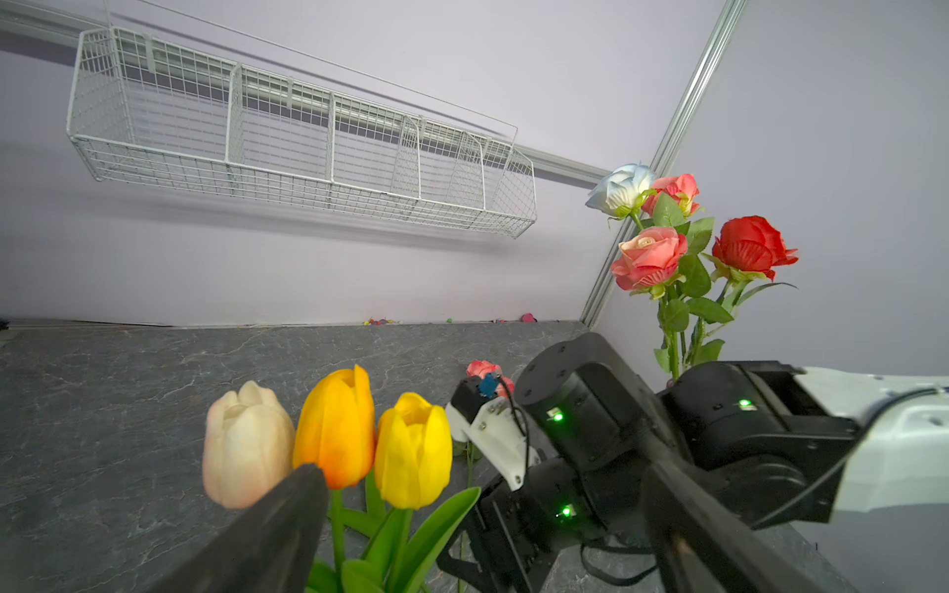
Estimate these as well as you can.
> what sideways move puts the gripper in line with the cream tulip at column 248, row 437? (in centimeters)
Left 8.7 cm
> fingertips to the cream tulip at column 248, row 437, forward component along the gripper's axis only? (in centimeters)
2.7 cm
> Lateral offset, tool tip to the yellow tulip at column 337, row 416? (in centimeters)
Left 5.4 cm
